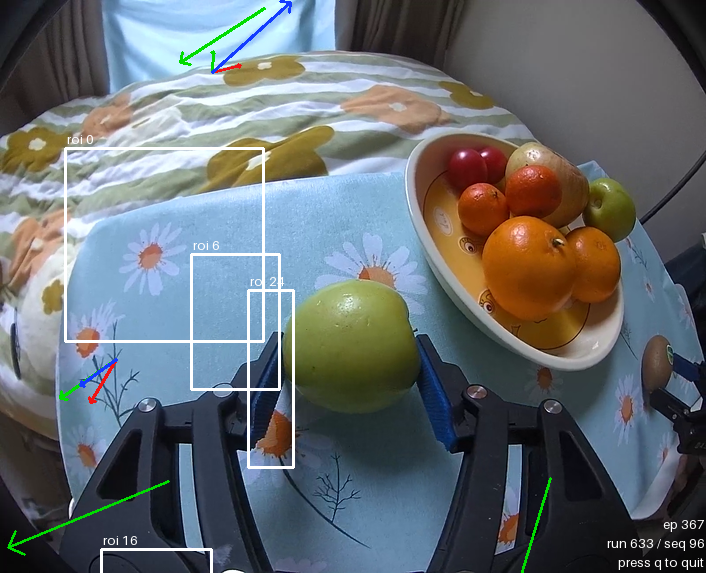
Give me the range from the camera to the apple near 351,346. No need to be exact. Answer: 9 cm.
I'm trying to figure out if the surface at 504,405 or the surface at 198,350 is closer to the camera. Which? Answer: The surface at 504,405.
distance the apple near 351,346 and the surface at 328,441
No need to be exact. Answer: 6 cm.
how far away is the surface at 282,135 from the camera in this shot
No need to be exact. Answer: 51 cm.
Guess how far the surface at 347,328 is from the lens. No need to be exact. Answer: 9 cm.
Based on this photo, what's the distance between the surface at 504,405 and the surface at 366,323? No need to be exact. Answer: 5 cm.
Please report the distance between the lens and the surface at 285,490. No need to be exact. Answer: 9 cm.
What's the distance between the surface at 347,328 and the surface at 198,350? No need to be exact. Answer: 9 cm.
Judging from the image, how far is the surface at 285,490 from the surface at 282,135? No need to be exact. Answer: 58 cm.
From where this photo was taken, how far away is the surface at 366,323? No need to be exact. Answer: 9 cm.
